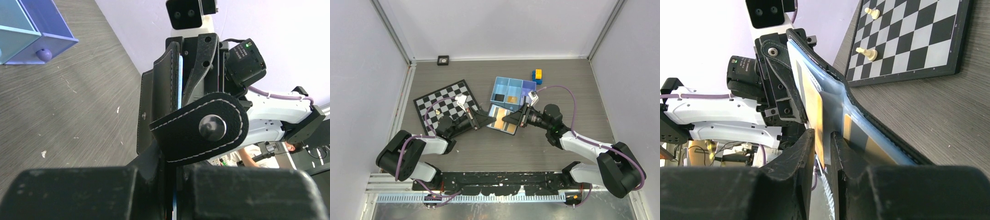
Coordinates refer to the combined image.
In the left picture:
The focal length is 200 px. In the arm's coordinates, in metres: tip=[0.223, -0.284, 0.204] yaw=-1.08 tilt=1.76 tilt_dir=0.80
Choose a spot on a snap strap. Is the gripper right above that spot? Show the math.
Snap strap: at (209, 128)
Where the gripper would land: (9, 216)
Gap right in the picture ≈ -0.034 m, ignoring height (the point only appears right of the landing spot because of the viewpoint)
Gap up in the picture ≈ -0.064 m, ignoring height (the point only appears above the landing spot because of the viewpoint)
Picture right, in the arm's axes = (cos(yaw), sin(yaw)) = (cos(-1.08), sin(-1.08)) = (0.471, -0.882)
Picture up, in the arm's axes = (-sin(yaw), cos(yaw)) = (0.882, 0.471)
Move = gap right * picture right + gap up * picture up = -0.034 * (0.471, -0.882) + (-0.064) * (0.882, 0.471) = (-0.072, 0.000) m
Goal = tip + move = (0.223, -0.284) + (-0.072, 0.000) = (0.151, -0.284) m
Distance to move = sqrt((-0.072)^2 + 0.000^2) = 0.072 m
Lined up (within 0.02 m)? 0.072 >= 0.02, so no
